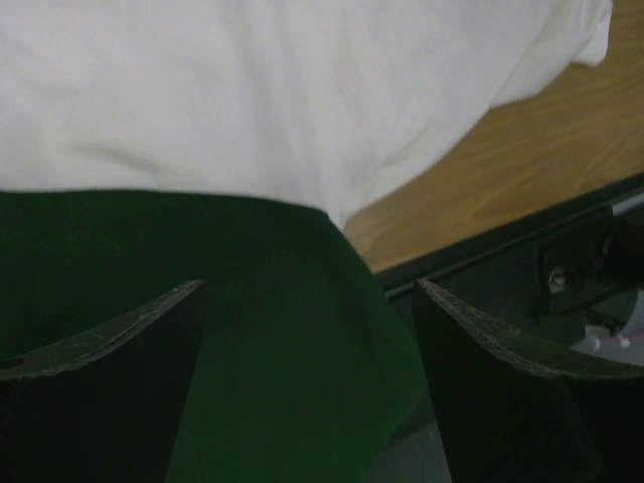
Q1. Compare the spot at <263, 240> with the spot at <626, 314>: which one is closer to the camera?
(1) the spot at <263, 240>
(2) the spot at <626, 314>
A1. (1) the spot at <263, 240>

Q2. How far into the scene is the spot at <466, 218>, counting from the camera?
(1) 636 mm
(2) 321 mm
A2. (2) 321 mm

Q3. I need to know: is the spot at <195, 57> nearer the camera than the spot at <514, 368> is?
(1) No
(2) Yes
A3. (1) No

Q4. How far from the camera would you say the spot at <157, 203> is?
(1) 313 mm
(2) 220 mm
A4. (2) 220 mm

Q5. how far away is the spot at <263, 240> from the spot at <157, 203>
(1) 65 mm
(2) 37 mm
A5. (1) 65 mm

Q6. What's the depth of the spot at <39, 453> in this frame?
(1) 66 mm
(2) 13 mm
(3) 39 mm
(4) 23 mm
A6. (1) 66 mm

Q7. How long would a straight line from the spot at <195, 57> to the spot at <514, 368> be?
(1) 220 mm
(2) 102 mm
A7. (1) 220 mm

